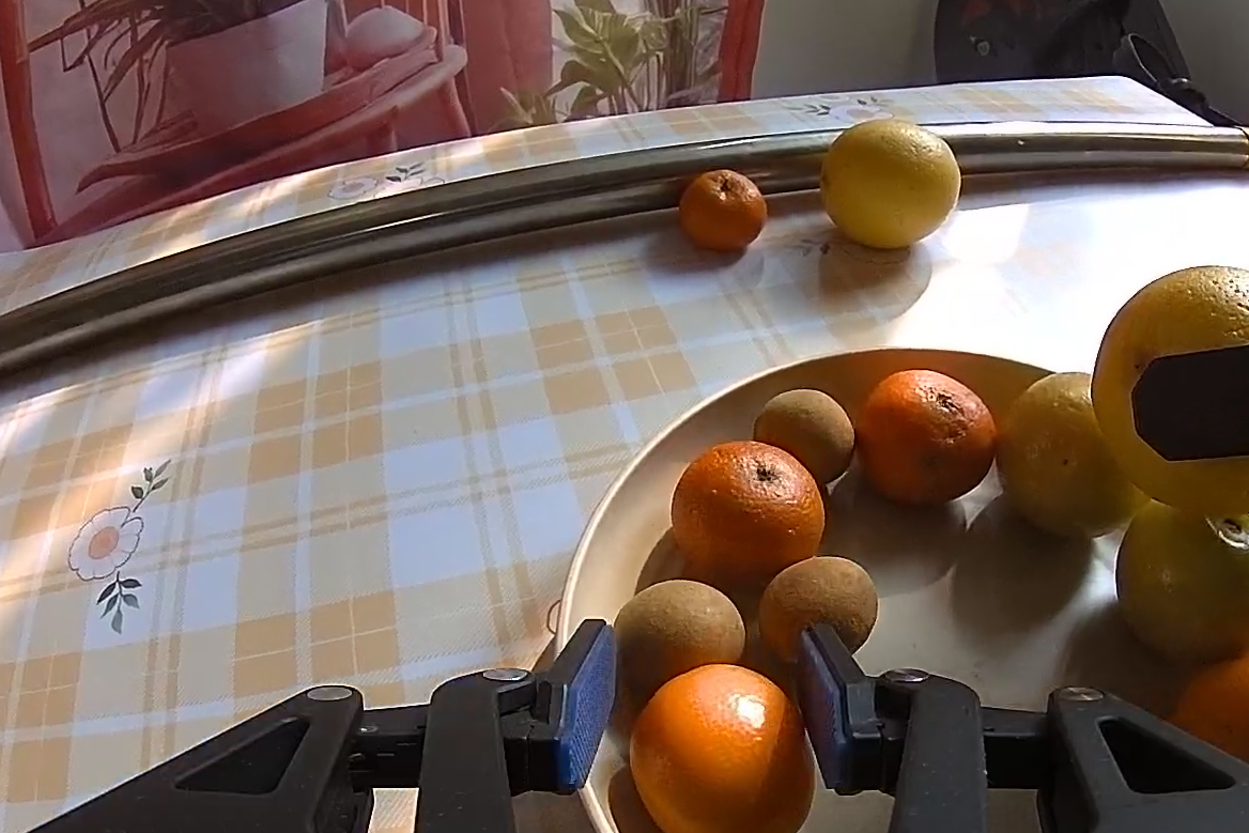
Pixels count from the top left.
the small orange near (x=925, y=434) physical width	3.8 centimetres
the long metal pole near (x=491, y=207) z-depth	31.1 centimetres
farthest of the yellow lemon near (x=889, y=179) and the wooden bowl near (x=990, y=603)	The yellow lemon
